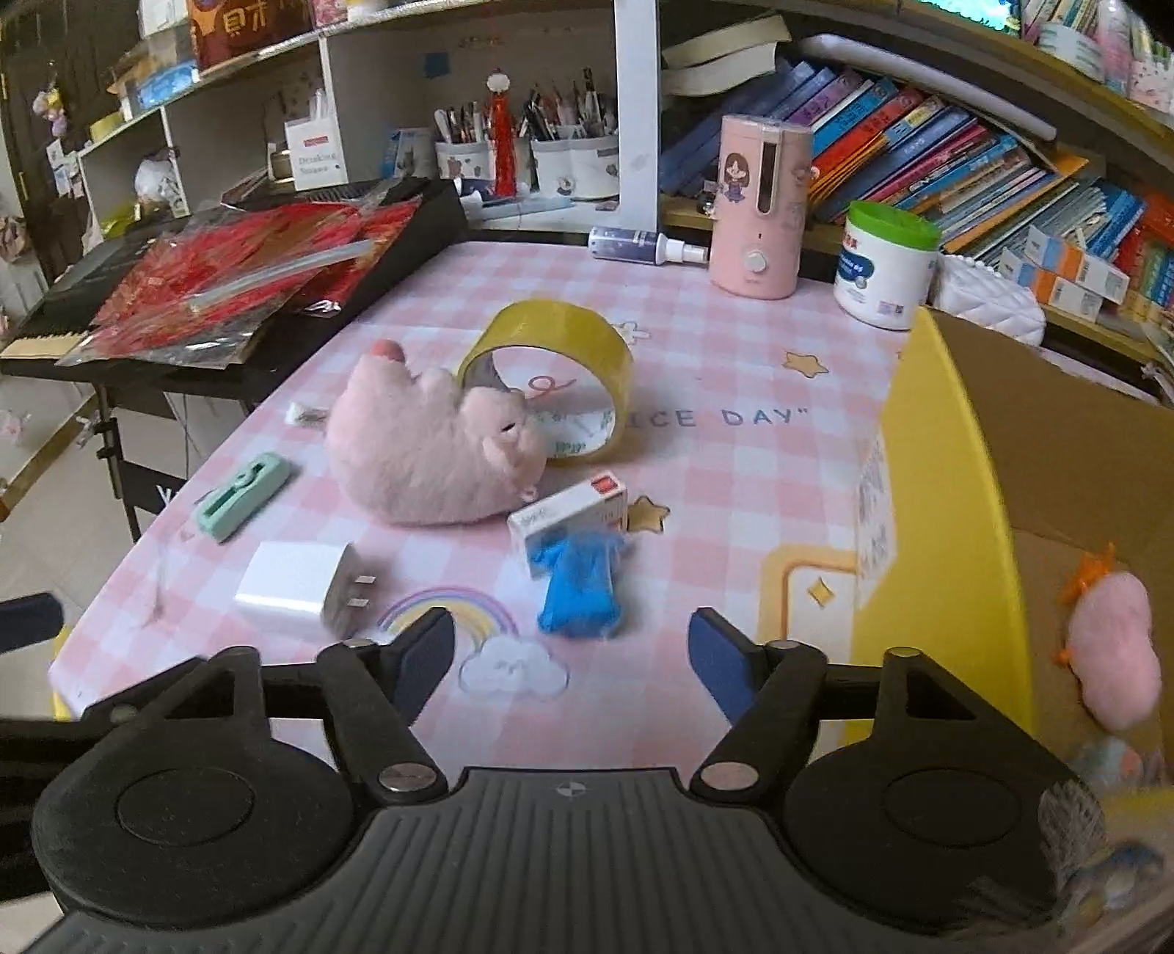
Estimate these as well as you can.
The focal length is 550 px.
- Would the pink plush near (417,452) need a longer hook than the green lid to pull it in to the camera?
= no
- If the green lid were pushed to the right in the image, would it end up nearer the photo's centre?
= no
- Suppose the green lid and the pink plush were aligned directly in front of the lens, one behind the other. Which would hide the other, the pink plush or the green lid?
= the pink plush
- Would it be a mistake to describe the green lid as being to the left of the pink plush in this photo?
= yes
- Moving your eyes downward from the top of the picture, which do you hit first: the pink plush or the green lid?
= the green lid
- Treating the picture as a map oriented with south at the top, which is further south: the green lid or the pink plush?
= the green lid
